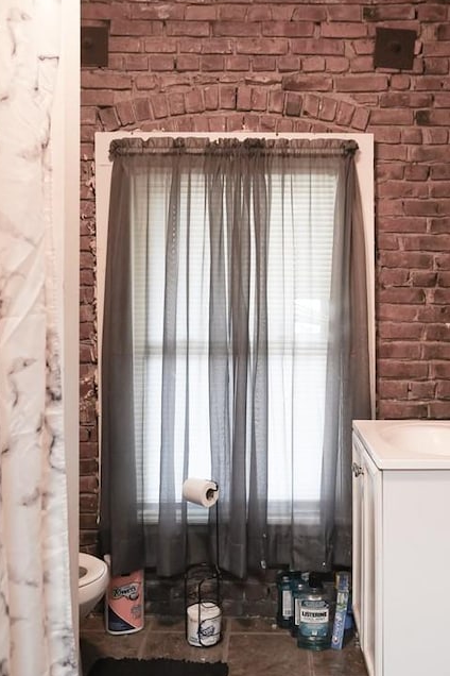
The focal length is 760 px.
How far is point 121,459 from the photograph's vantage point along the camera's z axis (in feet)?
11.0

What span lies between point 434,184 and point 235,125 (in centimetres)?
94

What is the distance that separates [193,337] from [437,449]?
117cm

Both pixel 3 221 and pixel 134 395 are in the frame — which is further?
pixel 134 395

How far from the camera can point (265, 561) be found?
3.37 meters

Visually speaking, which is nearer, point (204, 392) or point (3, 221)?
point (3, 221)

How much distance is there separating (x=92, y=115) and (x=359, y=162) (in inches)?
47.9

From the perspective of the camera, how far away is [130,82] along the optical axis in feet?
11.5

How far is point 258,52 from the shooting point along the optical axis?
347cm

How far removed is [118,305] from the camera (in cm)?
338

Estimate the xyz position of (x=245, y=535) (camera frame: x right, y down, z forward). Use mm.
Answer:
(92, 876, 3335)

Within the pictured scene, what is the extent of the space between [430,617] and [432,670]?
0.56 feet

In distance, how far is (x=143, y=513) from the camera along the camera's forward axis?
3.42m

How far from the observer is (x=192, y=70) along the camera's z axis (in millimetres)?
3489

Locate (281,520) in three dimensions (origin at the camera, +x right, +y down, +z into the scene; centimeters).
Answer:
(26, 83, 340)

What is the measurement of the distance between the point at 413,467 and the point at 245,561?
128 centimetres

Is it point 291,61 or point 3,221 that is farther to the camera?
point 291,61

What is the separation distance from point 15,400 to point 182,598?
2383mm

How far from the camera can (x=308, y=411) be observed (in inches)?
134

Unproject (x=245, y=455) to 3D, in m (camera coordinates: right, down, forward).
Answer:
(0.09, 0.52, 3.36)

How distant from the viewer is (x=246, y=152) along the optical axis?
3.39m
